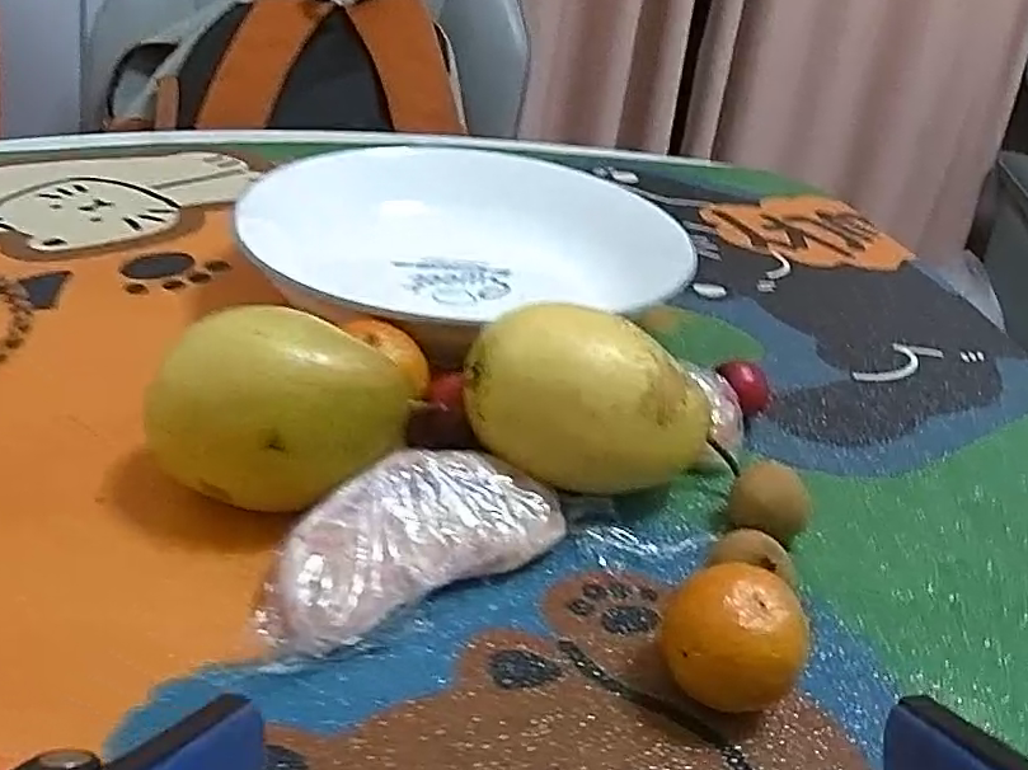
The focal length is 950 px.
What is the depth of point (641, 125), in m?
1.75
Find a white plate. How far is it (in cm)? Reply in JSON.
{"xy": [422, 236], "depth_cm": 45.9}
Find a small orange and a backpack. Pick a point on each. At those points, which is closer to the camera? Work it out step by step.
Small orange: pixel (732, 627), depth ≈ 23.7 cm
Backpack: pixel (337, 59), depth ≈ 83.1 cm
Compare the depths: 23.7 < 83.1
Closer: small orange
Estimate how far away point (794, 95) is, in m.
1.78
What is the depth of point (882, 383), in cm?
43.5
